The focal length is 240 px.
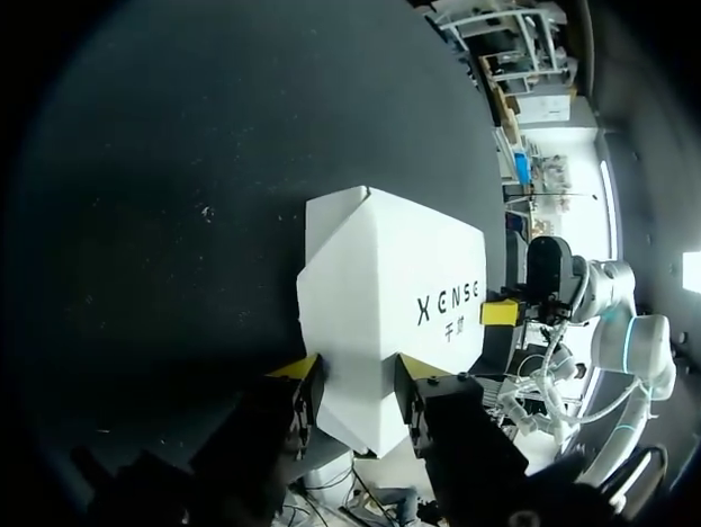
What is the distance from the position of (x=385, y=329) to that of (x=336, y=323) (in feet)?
0.075

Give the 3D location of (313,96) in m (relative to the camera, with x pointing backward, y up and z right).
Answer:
(-0.119, 0.104, -0.024)

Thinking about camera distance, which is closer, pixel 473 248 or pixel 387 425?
pixel 387 425

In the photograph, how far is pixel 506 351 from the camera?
945 mm

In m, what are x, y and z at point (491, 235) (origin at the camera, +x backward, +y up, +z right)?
(-0.426, 0.060, 0.289)

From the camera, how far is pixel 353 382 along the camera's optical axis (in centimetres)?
10.7

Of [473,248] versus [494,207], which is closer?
[473,248]

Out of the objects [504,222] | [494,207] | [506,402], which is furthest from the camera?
[506,402]

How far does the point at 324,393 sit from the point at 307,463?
63 millimetres

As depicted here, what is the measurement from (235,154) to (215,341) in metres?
0.084

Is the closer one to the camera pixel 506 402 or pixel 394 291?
pixel 394 291

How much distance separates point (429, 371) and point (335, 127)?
14.6 centimetres

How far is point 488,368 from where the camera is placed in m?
1.005

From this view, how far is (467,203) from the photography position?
30.7 cm

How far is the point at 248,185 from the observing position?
9.8cm

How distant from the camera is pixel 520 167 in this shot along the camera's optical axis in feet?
4.749

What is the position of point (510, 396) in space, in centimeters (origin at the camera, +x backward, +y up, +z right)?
(-129.3, -101.1, 121.9)

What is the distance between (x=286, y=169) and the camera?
111mm

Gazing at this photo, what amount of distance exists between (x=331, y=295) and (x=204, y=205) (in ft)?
0.230

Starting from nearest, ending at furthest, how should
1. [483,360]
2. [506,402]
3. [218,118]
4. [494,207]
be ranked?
[218,118], [494,207], [483,360], [506,402]

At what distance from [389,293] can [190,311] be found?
0.291 feet

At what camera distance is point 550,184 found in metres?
3.114

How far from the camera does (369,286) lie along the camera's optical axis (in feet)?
0.339
